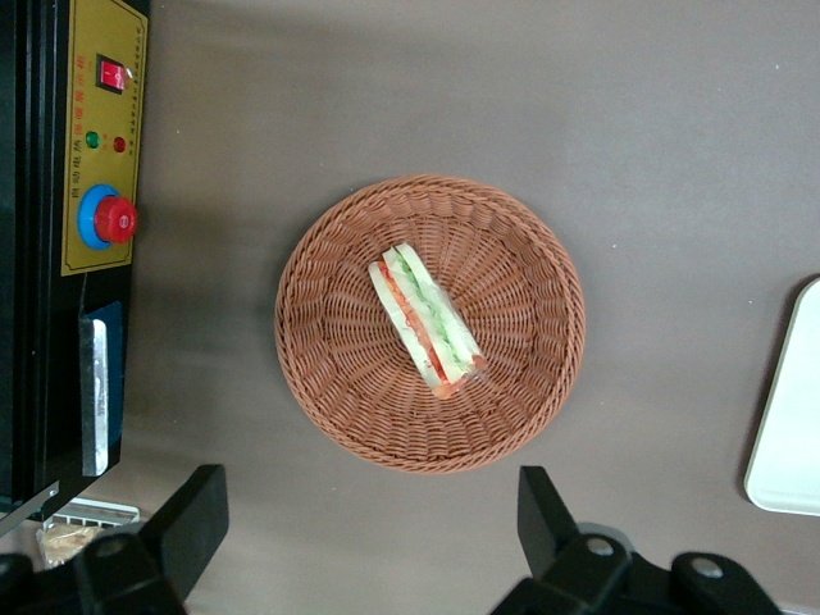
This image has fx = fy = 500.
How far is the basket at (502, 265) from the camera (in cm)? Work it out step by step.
Real span ≈ 29.0 cm
Opposite edges: (276, 324), (583, 324)
Apparent span = 583 - 276 = 307 px
Distance from the camera = focal length × real span / apparent span = 500 × 29.0 / 307 = 47.2 cm
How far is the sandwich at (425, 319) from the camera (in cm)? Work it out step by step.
Real span ≈ 5.1 cm
Opposite edges: (399, 334), (451, 305)
Apparent span = √((451 - 399)² + (334 - 305)²) = 60 px
Distance from the camera = focal length × real span / apparent span = 500 × 5.1 / 60 = 42.5 cm
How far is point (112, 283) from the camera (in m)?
0.479
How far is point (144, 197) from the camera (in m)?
0.511
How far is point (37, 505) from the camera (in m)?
0.424
